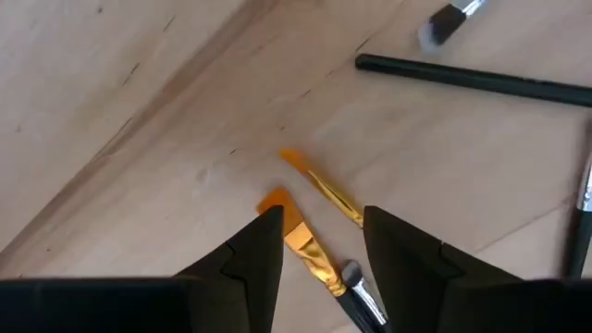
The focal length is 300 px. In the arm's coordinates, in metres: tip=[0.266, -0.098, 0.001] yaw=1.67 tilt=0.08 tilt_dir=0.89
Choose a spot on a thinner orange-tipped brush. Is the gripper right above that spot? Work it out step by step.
Thinner orange-tipped brush: at (323, 189)
Spot straight below the gripper: (322, 205)
Error right in the image ≈ 0.000 m
Error up in the image ≈ 0.008 m
Image right, in the arm's axes = (cos(yaw), sin(yaw)) = (cos(1.67), sin(1.67)) = (-0.099, 0.995)
Image up, in the arm's axes = (-sin(yaw), cos(yaw)) = (-0.995, -0.099)
Move = error right * image right + error up * image up = 0.000 * (-0.099, 0.995) + 0.008 * (-0.995, -0.099) = (-0.008, -0.001) m
Target = tip + move = (0.266, -0.098) + (-0.008, -0.001) = (0.258, -0.099) m
Length of the move = sqrt((-0.008)^2 + (-0.001)^2) = 0.008 m
Lined up (within 0.02 m)? 0.008 < 0.02, so yes
